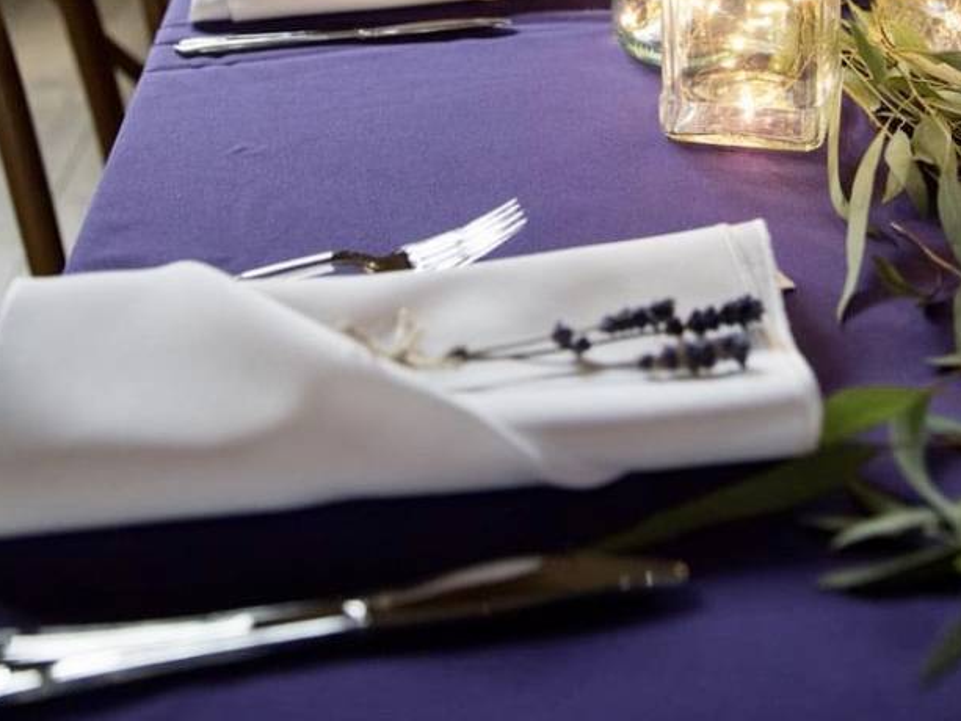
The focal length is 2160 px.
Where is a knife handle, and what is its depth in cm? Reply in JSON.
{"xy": [256, 41], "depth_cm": 111.7}
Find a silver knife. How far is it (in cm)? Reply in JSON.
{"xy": [326, 36], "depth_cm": 112.0}
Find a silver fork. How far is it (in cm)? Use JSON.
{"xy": [409, 253], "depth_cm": 92.2}
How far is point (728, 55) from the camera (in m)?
1.003
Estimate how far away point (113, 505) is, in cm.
77.9
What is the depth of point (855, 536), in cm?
74.4
